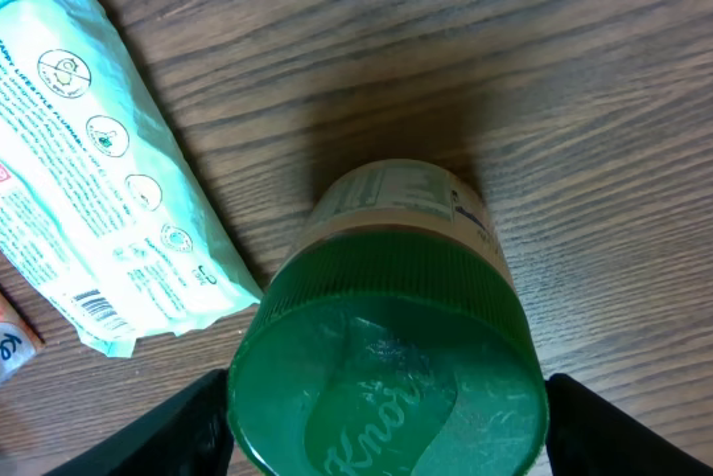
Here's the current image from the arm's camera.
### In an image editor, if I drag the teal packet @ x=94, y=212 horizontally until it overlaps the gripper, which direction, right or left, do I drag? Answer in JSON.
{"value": "right"}

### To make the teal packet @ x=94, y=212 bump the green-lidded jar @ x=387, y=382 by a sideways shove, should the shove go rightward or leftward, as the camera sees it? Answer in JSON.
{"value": "rightward"}

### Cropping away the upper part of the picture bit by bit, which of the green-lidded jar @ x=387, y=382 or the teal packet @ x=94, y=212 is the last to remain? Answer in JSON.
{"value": "the green-lidded jar"}

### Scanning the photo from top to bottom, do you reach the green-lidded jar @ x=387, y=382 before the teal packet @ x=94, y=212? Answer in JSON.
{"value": "no"}

